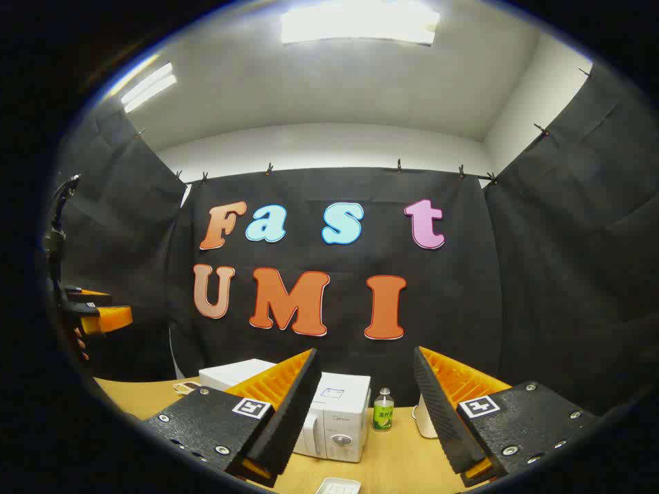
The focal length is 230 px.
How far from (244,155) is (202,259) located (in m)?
1.403

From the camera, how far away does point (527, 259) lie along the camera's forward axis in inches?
23.76

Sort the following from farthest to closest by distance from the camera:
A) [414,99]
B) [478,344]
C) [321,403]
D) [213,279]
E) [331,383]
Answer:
[414,99] → [213,279] → [478,344] → [331,383] → [321,403]

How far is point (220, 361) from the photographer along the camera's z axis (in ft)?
2.643

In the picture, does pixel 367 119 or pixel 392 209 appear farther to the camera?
pixel 367 119

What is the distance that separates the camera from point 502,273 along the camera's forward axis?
72.5cm

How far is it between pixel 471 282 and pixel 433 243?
0.824 ft

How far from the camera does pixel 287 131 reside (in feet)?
6.421

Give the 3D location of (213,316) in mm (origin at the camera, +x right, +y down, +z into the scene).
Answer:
(-566, 359, 880)

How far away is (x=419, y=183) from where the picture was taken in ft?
3.235

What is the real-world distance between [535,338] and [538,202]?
2.081ft

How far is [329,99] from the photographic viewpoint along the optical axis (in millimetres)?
1689

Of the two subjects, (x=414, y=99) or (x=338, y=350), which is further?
(x=414, y=99)

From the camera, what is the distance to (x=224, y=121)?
1951mm

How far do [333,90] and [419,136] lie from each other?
992mm

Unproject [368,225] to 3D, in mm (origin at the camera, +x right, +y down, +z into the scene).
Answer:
(166, -107, 927)

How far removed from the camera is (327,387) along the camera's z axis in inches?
17.99

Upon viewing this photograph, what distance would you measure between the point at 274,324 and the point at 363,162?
149.9cm

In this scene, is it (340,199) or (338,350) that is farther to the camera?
(340,199)

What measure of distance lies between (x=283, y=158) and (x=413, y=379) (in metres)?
1.993

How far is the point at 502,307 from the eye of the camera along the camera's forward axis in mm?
670

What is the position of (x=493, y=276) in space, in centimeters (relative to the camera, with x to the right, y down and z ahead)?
(69.2, 14.4, 72.6)

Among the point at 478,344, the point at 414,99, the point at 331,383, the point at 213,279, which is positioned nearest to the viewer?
the point at 331,383
